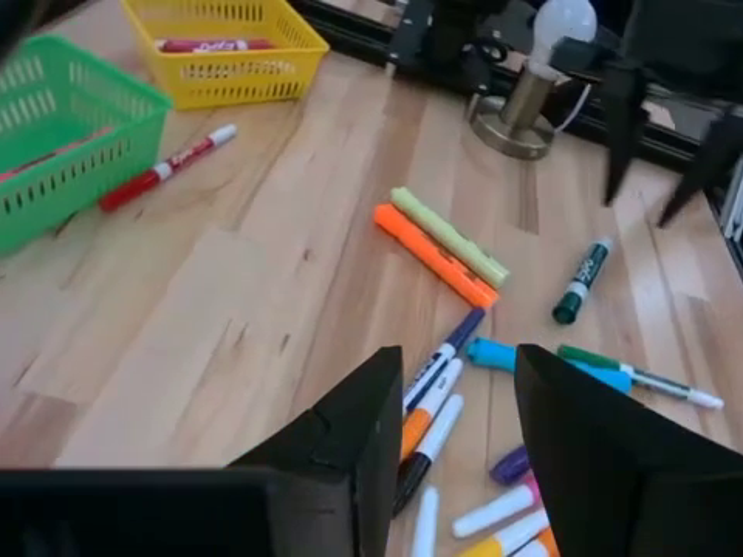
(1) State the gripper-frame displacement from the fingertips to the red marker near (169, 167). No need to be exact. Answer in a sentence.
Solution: Go 198 mm to the left, 9 mm up and 284 mm forward.
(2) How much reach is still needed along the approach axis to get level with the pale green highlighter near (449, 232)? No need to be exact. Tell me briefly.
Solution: Around 296 mm forward.
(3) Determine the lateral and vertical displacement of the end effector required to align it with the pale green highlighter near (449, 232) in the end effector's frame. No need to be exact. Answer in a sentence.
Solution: The sideways and vertical offset from the gripper's axis to the pale green highlighter near (449, 232) is 14 mm to the right and 44 mm down.
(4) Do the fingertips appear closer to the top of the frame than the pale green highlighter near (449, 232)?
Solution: No.
